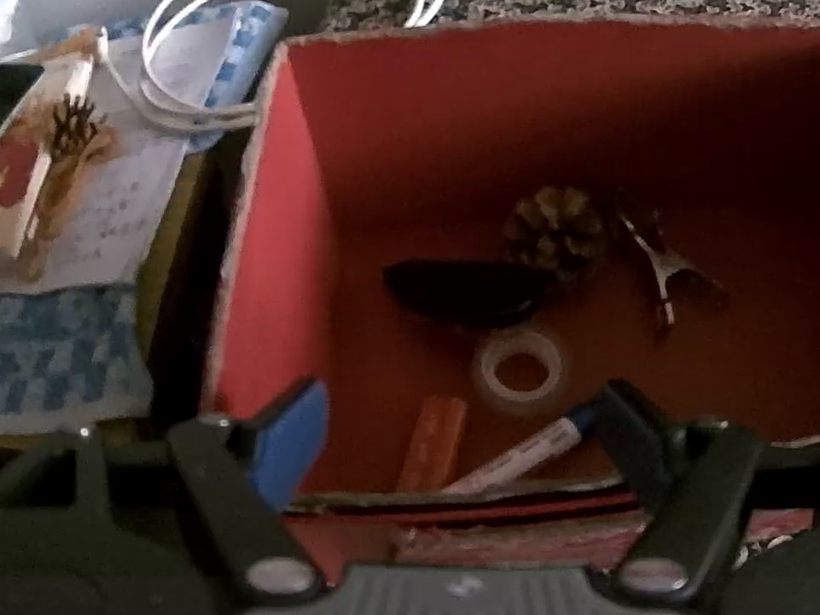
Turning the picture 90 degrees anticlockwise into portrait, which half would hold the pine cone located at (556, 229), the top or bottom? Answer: Top
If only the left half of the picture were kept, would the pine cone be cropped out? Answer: Yes
